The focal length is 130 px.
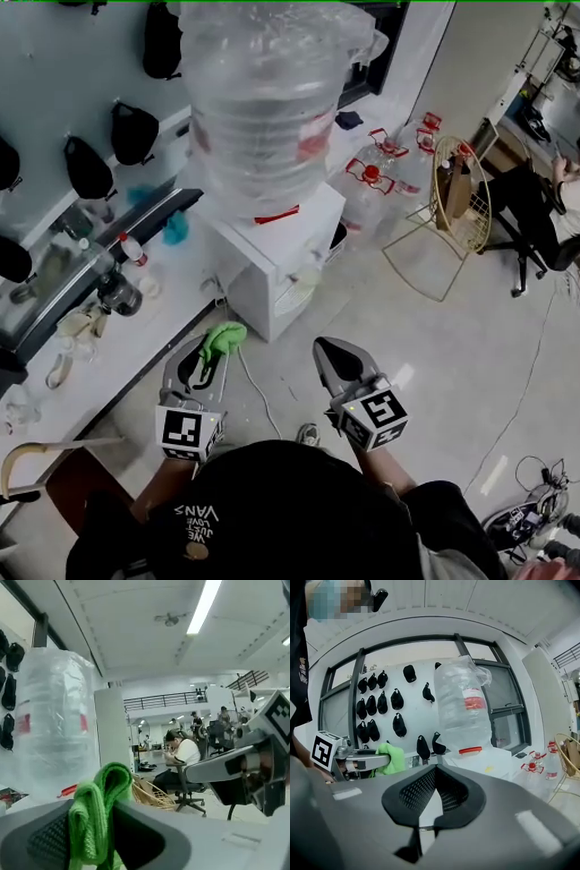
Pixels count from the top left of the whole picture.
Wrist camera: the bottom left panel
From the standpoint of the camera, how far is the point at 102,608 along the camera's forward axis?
1.534 metres

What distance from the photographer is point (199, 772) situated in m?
0.204

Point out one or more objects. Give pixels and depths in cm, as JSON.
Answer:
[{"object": "green cloth", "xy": [93, 830], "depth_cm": 8.1}]

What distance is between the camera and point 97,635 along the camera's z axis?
2003 mm

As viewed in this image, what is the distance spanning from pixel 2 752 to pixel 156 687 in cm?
560.7

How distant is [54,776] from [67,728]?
0.452 ft

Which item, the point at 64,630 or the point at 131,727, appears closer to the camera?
the point at 64,630

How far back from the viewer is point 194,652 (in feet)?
9.742

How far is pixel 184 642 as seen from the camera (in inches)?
103.24

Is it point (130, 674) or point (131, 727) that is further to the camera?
point (130, 674)

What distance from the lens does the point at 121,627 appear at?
1.988m

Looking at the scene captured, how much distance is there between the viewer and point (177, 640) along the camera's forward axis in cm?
260.9

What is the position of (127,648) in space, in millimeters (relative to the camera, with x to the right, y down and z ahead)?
(-271, -1531, 2572)

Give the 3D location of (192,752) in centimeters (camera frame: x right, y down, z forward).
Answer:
(59.1, 32.9, 172.7)

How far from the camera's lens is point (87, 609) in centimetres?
145.3

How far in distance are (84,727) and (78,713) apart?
2.01 inches

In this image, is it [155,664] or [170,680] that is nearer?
[155,664]

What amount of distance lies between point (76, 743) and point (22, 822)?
1.065ft
